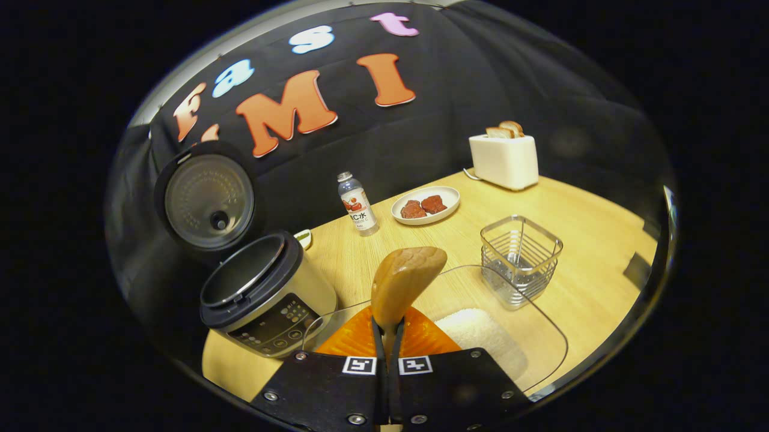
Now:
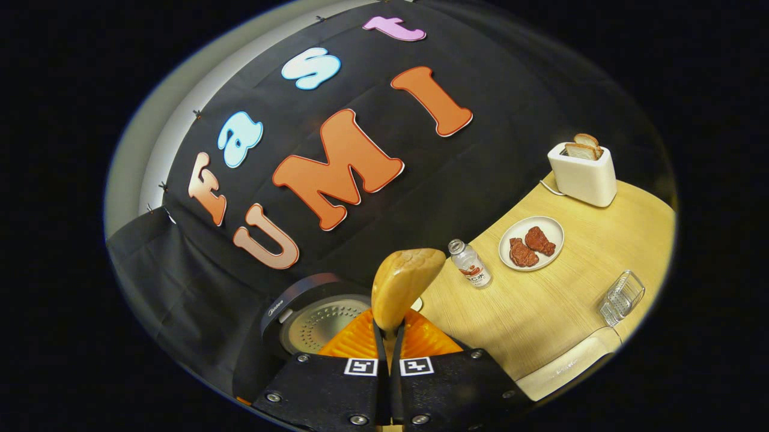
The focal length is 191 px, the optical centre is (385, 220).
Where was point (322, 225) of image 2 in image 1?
[254, 151]
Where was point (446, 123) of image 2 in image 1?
[387, 97]
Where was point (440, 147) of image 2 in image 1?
[375, 113]
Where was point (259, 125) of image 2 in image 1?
[252, 70]
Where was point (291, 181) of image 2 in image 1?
[248, 112]
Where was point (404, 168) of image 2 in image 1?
[336, 120]
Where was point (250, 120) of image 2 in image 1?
[248, 66]
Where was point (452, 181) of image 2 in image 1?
[373, 142]
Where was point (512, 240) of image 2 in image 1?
[410, 201]
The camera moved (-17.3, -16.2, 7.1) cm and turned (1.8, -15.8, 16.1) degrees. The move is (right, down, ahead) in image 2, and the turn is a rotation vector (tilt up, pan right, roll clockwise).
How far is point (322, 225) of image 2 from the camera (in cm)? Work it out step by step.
Same point in image 1: (254, 151)
Lens distortion: too large to triangulate
Depth by eye ≈ 64.9 cm
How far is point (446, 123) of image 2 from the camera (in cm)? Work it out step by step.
Same point in image 1: (387, 97)
Lens distortion: too large to triangulate
Depth by eye ≈ 51.4 cm
